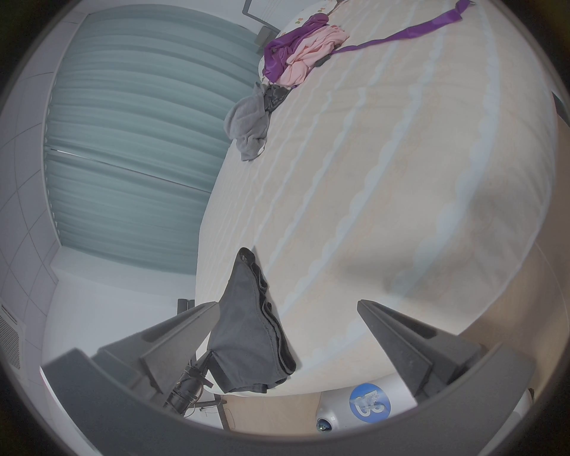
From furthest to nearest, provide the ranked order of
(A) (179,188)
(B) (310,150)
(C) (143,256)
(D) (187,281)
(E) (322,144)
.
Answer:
(D) (187,281), (C) (143,256), (A) (179,188), (B) (310,150), (E) (322,144)

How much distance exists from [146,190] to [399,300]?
82.32 inches

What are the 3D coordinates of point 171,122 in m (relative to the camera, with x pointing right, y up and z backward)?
(-1.064, 0.988, -1.057)

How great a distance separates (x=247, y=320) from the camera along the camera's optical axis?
233 mm

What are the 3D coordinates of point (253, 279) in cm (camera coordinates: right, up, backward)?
(-5.2, -8.4, -24.3)

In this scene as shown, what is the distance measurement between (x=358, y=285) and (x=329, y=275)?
3.5 centimetres

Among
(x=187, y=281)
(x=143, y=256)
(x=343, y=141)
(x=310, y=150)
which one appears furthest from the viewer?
(x=187, y=281)

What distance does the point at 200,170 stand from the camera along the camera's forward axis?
1.461 m

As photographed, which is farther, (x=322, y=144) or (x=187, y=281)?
(x=187, y=281)

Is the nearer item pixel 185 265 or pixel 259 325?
pixel 259 325

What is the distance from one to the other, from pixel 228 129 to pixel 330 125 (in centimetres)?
40.4

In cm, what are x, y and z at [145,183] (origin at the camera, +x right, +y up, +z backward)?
(-151.3, 49.2, -128.0)

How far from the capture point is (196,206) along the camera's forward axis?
168.9cm

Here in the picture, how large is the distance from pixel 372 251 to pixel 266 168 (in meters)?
0.300

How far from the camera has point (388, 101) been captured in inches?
4.75

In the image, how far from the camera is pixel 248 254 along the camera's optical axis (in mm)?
270

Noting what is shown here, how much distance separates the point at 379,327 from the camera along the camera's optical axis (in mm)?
64

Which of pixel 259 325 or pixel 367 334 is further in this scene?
pixel 259 325

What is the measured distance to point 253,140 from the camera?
0.386m

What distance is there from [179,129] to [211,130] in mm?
323

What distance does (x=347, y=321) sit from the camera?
0.122m

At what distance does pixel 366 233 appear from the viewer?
12.9 cm

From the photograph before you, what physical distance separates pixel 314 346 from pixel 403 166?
0.649 ft
